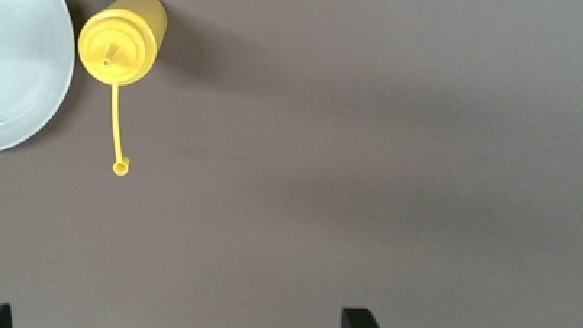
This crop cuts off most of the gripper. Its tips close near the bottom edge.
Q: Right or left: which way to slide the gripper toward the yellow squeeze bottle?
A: Left.
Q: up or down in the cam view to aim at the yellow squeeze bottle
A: Up.
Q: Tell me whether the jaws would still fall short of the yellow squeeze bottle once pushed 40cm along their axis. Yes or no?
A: No.
